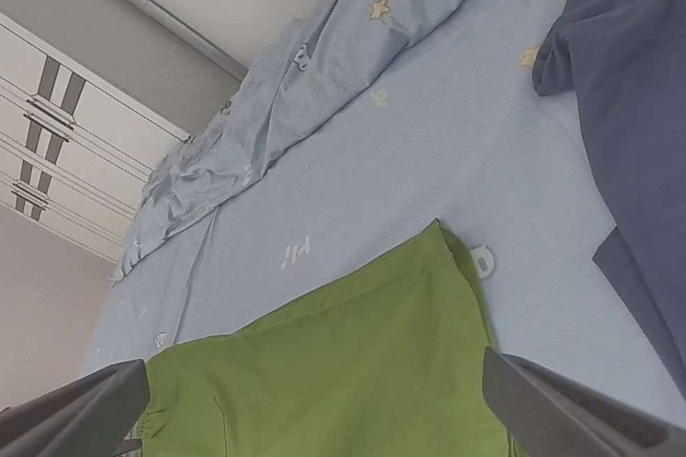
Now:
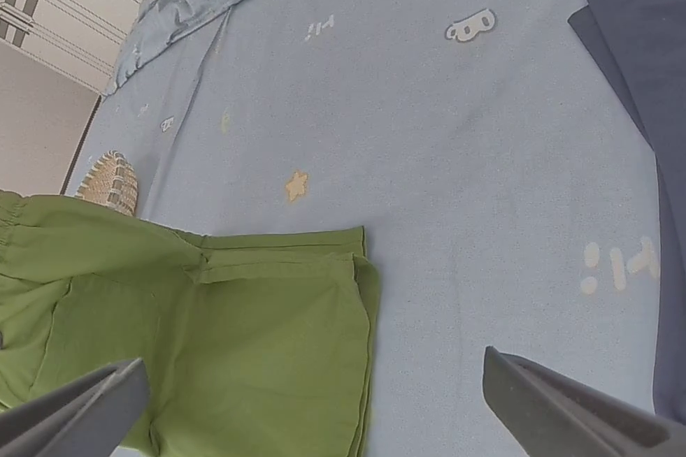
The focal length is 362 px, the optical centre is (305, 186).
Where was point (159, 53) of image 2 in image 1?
[157, 247]
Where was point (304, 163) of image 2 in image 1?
hidden
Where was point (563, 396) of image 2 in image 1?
on the gripper
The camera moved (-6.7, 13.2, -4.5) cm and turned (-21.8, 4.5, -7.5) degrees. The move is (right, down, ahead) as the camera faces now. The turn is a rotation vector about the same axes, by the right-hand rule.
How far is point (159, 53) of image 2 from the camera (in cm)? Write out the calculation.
Match in image 1: (157, 247)
Lens distortion: too large to triangulate
Depth ≈ 98.3 cm
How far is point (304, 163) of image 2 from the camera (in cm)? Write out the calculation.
Match in image 1: hidden, so can't triangulate
Depth ≈ 39.7 cm
